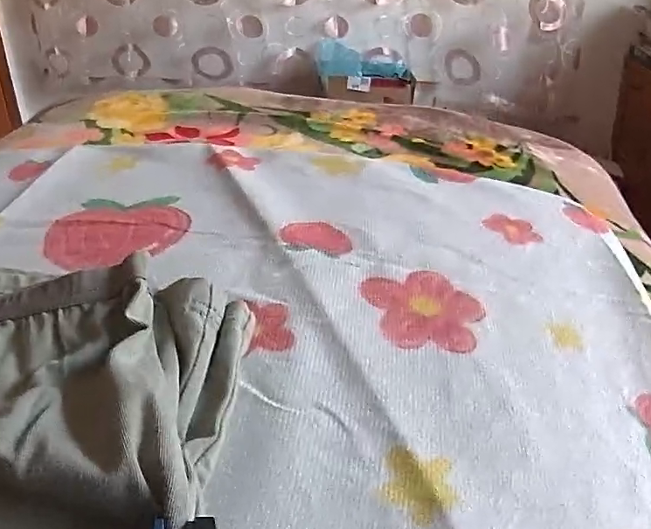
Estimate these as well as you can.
the spot at 509,442 camera range (inches): 6.8
the spot at 531,33 distance from viewpoint (inches): 67.5
estimated depth of the small box at 363,80 (inches): 67.3
camera depth of the spot at 54,131 (inches): 44.8
